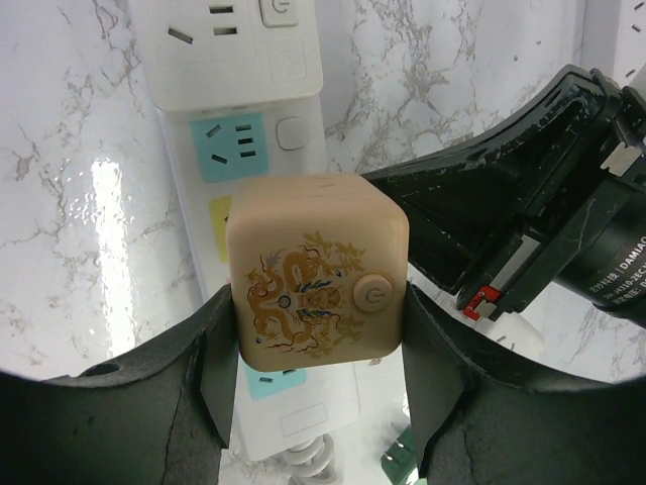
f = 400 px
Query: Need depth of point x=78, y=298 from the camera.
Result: 8.3in
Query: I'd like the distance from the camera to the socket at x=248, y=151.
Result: 7.7in
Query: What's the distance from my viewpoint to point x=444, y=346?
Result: 3.4in
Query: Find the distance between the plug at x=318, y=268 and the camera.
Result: 4.7in
